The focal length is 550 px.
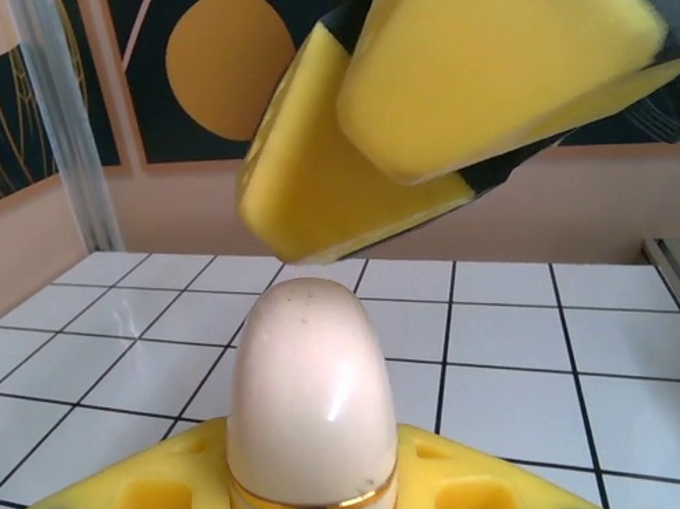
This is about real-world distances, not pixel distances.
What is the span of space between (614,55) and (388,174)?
0.031 m

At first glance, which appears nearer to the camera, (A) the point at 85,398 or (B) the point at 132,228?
(A) the point at 85,398

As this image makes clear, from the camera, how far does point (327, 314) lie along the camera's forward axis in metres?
0.071

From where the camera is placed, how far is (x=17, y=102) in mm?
669

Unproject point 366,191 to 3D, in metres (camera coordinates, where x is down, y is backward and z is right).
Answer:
(-0.014, -0.117, 0.005)

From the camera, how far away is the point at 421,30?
70 mm

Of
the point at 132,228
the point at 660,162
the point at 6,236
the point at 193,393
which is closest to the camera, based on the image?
the point at 193,393

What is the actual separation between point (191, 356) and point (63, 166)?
417 mm

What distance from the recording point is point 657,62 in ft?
0.234

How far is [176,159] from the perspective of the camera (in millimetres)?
738

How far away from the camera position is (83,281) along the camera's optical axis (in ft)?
2.195

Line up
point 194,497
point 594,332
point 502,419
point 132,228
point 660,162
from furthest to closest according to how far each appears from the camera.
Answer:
point 132,228 > point 660,162 > point 594,332 > point 502,419 > point 194,497

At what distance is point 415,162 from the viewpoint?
7.4 centimetres

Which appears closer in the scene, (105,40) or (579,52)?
(579,52)

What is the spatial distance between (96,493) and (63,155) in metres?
0.787

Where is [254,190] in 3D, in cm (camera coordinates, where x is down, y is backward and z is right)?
(-1.2, -10.4, -1.6)

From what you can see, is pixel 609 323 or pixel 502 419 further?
pixel 609 323

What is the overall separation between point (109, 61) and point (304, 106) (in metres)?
0.690

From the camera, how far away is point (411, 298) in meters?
0.564

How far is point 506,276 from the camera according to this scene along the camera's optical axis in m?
0.589

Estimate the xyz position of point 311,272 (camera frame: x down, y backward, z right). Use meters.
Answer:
(0.021, -0.634, -0.034)

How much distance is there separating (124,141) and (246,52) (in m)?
0.227

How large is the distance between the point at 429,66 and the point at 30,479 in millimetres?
429
